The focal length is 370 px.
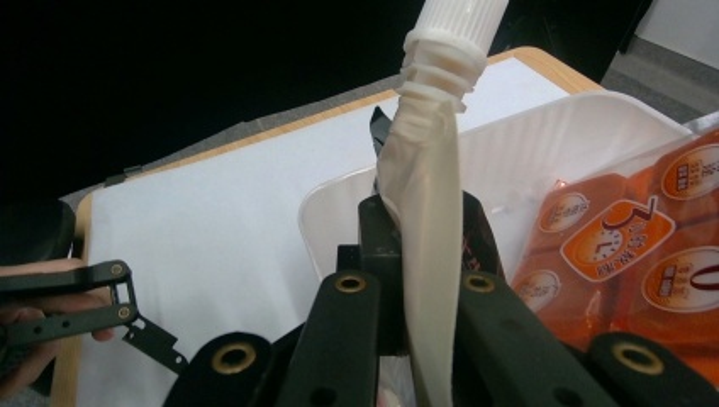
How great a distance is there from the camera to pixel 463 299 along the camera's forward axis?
0.226 feet

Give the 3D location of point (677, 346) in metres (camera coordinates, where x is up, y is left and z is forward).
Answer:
(-0.057, -0.127, 0.146)

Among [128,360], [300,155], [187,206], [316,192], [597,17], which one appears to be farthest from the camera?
[597,17]

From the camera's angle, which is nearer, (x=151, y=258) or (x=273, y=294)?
(x=273, y=294)

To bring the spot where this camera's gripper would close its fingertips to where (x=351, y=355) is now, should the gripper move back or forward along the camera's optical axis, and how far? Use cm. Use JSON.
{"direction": "back", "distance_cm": 5.8}

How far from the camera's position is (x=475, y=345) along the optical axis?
0.197 ft

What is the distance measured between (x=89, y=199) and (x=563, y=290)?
429 millimetres

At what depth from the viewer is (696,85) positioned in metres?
1.356

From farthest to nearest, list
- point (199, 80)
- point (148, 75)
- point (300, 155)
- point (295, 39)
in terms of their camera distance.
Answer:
1. point (295, 39)
2. point (199, 80)
3. point (148, 75)
4. point (300, 155)

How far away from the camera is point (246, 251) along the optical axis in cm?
30.8

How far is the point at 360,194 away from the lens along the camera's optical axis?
23.3cm

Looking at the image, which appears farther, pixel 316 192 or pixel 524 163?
pixel 524 163

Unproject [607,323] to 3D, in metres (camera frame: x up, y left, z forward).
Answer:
(-0.057, -0.118, 0.173)

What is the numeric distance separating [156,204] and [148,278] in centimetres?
8.3

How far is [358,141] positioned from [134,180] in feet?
0.769

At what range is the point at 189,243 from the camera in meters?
0.319

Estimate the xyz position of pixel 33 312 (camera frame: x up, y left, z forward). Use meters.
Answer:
(-0.052, 0.152, 0.171)

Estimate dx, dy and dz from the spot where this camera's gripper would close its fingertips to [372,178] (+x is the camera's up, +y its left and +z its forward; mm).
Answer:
(21, 0, 117)

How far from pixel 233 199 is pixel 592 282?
0.951 feet

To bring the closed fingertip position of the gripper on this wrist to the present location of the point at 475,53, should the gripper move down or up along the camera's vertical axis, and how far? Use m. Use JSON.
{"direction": "up", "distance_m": 0.037}

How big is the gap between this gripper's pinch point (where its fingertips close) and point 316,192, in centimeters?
11.1

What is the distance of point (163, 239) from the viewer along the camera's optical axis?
12.78 inches

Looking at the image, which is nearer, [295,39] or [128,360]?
[128,360]

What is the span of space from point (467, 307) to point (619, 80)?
1756 millimetres

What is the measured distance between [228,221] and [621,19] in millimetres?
1260

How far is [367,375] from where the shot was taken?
51 millimetres

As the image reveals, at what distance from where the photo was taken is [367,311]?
65 mm
